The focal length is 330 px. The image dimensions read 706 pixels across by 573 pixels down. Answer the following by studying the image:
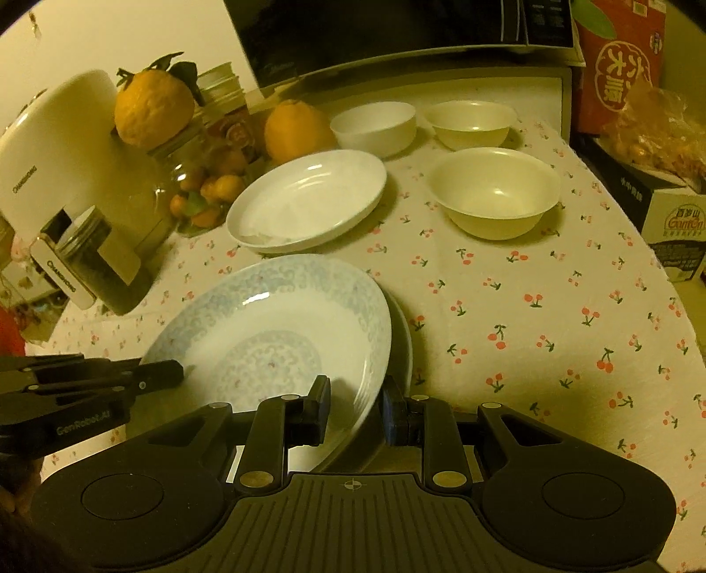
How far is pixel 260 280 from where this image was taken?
0.21m

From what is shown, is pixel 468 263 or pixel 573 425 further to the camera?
pixel 468 263

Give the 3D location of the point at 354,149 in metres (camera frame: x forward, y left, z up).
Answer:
(0.350, 0.000, 0.180)

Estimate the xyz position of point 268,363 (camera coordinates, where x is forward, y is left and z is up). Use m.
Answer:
(0.180, 0.049, -0.033)

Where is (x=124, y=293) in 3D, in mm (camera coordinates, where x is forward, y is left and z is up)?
(303, 256, 12)

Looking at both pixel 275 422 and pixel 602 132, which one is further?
pixel 602 132

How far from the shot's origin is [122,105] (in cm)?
23.1

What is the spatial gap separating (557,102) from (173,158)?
538 mm

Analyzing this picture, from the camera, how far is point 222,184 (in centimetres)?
35.2

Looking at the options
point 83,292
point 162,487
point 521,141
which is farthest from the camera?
point 521,141

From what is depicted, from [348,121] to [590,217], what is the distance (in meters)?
0.31

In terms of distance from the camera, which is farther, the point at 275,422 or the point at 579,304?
the point at 579,304

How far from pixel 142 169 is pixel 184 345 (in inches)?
11.94

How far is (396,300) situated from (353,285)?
5.9cm

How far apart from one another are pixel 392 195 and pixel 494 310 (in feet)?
0.54

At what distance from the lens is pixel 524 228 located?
213 millimetres

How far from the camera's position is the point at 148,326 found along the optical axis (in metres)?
0.28

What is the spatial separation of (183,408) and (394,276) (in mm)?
172

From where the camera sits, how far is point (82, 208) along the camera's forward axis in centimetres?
27.8

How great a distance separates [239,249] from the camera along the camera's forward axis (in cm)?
31.7

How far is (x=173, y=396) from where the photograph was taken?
0.567ft

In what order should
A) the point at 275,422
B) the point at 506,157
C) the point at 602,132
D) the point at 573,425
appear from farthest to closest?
the point at 602,132, the point at 506,157, the point at 573,425, the point at 275,422

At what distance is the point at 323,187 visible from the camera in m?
0.34
